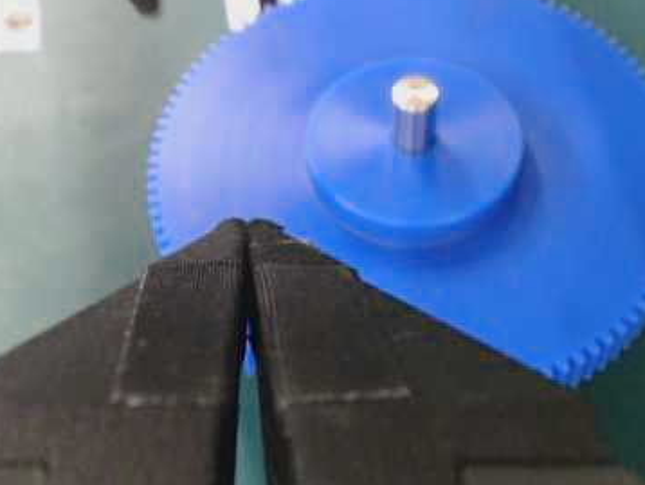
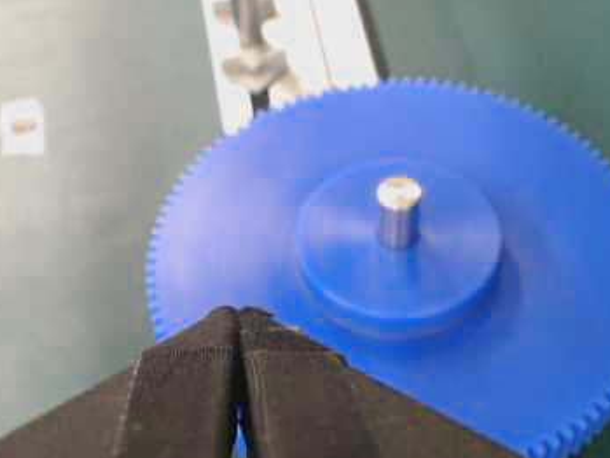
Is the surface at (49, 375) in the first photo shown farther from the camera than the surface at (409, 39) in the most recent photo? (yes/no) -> No
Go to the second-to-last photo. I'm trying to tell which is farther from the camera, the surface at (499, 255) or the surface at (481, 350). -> The surface at (499, 255)
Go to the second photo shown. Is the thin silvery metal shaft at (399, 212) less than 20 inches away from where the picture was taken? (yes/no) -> Yes
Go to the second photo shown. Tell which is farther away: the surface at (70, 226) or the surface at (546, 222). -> The surface at (70, 226)
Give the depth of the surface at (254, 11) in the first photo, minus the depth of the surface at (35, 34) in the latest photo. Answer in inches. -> -2.7 inches
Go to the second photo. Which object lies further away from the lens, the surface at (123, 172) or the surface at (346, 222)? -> The surface at (123, 172)
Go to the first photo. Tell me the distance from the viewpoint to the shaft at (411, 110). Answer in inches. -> 11.0 inches
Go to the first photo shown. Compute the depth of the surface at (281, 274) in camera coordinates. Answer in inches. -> 5.1 inches
